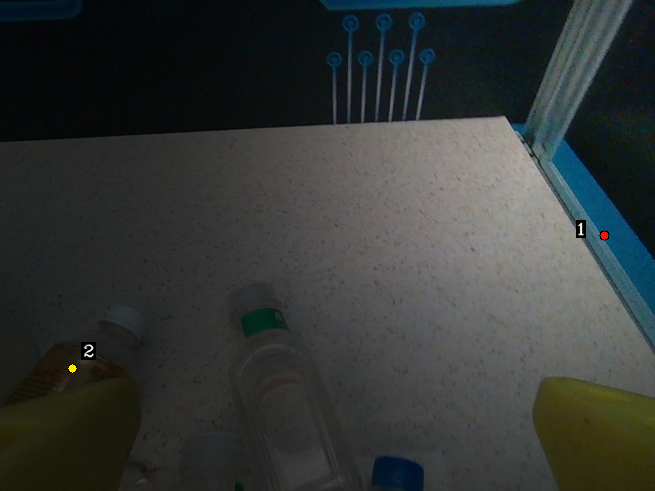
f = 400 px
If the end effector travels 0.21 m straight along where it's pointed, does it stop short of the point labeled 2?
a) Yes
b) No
b)
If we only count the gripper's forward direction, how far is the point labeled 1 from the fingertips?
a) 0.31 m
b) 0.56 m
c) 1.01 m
a)
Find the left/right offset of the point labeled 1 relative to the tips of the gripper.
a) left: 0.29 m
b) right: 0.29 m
b)
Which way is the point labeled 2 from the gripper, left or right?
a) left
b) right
a)
